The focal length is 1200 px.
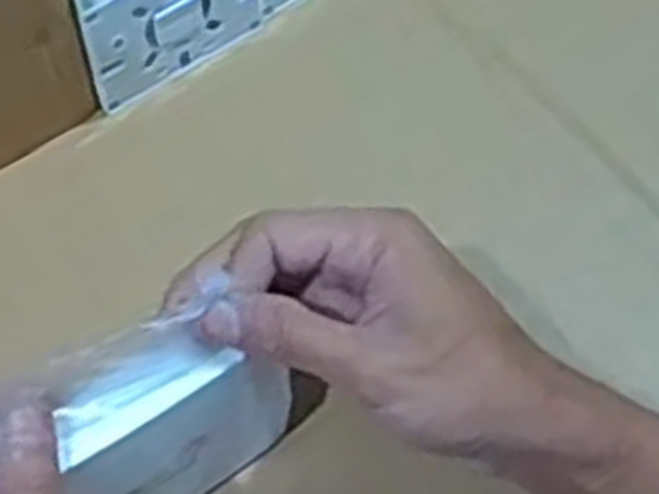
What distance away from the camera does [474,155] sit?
0.55 meters

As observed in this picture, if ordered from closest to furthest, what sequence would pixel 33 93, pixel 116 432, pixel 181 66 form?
pixel 116 432 < pixel 33 93 < pixel 181 66

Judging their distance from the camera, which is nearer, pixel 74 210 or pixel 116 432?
pixel 116 432

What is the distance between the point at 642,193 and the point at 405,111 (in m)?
0.11

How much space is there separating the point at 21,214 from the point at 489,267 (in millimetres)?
207

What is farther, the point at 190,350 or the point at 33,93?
the point at 33,93

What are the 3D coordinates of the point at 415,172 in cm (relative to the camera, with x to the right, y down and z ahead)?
(3.9, -3.3, 54.1)

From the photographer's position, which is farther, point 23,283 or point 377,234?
point 23,283

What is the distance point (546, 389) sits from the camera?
0.40m

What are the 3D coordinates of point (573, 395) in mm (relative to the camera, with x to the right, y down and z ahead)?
(82, 49, 399)

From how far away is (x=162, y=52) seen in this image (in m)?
0.55

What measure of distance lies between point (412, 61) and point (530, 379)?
0.703ft

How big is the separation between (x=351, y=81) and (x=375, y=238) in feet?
0.56

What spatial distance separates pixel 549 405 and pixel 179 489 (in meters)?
0.14

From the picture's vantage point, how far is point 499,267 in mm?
532

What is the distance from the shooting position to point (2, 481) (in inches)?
14.83

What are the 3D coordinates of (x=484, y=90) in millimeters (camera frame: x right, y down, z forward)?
(71, -72, 560)

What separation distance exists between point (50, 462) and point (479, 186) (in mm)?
242

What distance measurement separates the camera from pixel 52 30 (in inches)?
19.25

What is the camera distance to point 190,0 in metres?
0.53

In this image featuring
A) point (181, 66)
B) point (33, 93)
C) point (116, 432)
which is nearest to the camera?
point (116, 432)

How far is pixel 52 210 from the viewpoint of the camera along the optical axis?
535mm

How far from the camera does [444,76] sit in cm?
56.3
